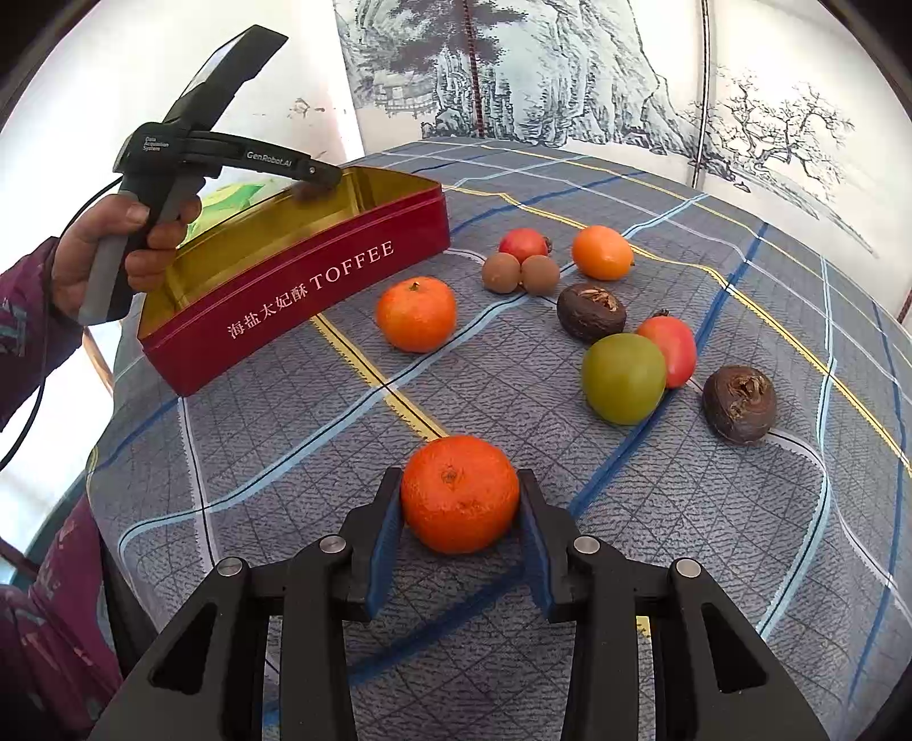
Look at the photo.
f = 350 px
If the picture loses rows of pixels from its bottom, does the green fruit at (x=625, y=366) outlast the orange fruit at (x=460, y=484)? yes
Suppose wrapping paper unrolled sideways across the frame reached the orange fruit at (x=460, y=484) first and the green fruit at (x=625, y=366) second. Which edge, right or left, did it start at? left
Someone faces the lens and wants the orange fruit at (x=460, y=484). Starting from the green fruit at (x=625, y=366), which way should they reach, their right or left? right
After applying np.flipud to the image, which would appear higher, the orange fruit at (x=460, y=484) or the green fruit at (x=625, y=366)? the orange fruit
